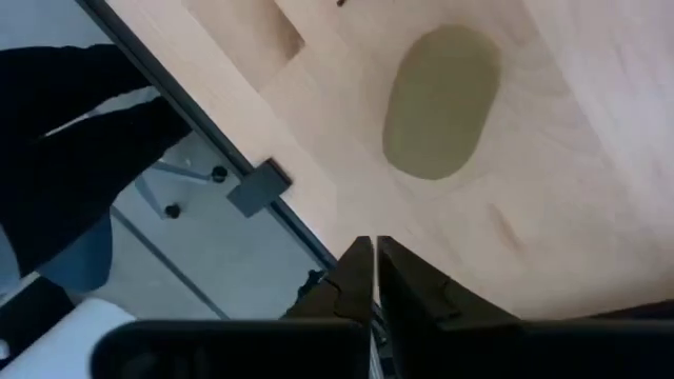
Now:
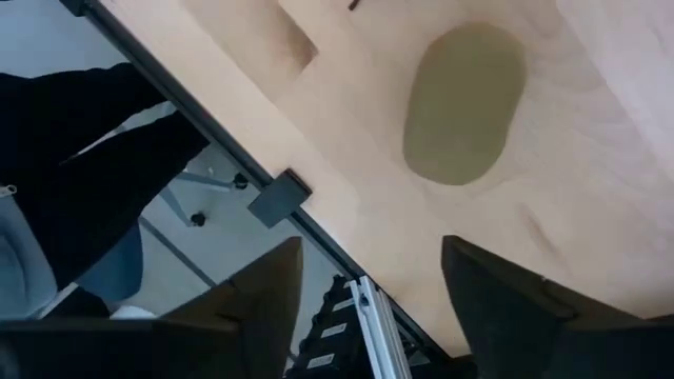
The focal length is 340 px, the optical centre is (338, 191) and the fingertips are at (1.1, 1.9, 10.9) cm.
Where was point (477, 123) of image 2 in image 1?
[453, 121]
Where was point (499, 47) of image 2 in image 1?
[476, 51]
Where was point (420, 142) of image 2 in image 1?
[399, 138]
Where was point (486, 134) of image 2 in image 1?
[460, 131]
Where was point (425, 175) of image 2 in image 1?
[403, 168]
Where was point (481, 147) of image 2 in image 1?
[456, 146]
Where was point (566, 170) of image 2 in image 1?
[533, 171]
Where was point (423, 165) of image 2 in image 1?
[402, 159]
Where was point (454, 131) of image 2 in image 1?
[431, 127]
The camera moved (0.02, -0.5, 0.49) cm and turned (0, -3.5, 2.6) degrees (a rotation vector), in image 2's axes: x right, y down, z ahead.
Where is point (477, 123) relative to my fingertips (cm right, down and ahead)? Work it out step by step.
Match in image 1: (453, 121)
Lens distortion: small
Without the rotation = (453, 121) rotated by (0, 3.5, -2.6) degrees = (473, 114)
Parallax in y = 114 - 123 = -9 px, too small to triangulate
Depth by eye ~ 13.2 cm
Right of the camera = (x - centre x) * depth / focal length = (477 - 338) * 13.2 / 340 = 5.4 cm
Down from the camera = (y - centre y) * depth / focal length = (123 - 191) * 13.2 / 340 = -2.6 cm
From the fingertips = (right, down, depth) - fingertips = (5.4, -2.6, 13.2) - (1.1, 1.9, 10.9) = (4.3, -4.5, 2.3) cm
Between the fingers? no
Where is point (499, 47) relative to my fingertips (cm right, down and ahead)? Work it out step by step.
Match in image 1: (476, 51)
Lens distortion: small
Without the rotation = (476, 51) rotated by (0, 3.5, -2.6) degrees = (494, 40)
Parallax in y = 40 - 47 = -7 px, too small to triangulate
Depth by eye ~ 13.2 cm
Right of the camera = (x - centre x) * depth / focal length = (499 - 338) * 13.2 / 340 = 6.3 cm
Down from the camera = (y - centre y) * depth / focal length = (47 - 191) * 13.2 / 340 = -5.6 cm
From the fingertips = (right, down, depth) - fingertips = (6.3, -5.6, 13.2) - (1.1, 1.9, 10.9) = (5.2, -7.5, 2.3) cm
Between the fingers? no
